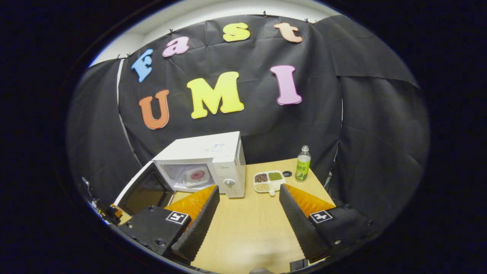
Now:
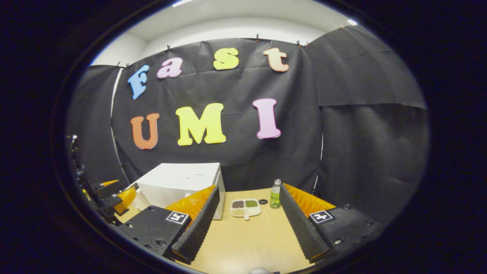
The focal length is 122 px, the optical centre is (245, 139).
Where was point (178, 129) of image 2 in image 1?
[190, 102]
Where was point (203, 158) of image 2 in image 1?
[221, 129]
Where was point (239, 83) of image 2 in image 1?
[253, 52]
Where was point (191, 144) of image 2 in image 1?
[207, 115]
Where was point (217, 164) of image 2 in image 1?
[238, 133]
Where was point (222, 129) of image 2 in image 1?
[239, 96]
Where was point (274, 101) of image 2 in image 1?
[292, 68]
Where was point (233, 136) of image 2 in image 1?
[251, 103]
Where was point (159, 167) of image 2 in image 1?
[173, 144]
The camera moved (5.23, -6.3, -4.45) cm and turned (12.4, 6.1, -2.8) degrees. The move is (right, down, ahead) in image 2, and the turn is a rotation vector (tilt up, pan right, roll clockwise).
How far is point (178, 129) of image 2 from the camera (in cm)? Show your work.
Match in image 1: (190, 102)
Lens distortion: too large to triangulate
Depth by eye ≈ 78.3 cm
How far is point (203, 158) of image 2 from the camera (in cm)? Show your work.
Match in image 1: (221, 129)
Lens distortion: small
Corrected for the turn = (221, 129) rotated by (-12.4, -6.1, 2.8) degrees = (207, 154)
Shift in x = 207 - 203 = 4 px, too small to triangulate
Depth by eye ≈ 85.0 cm
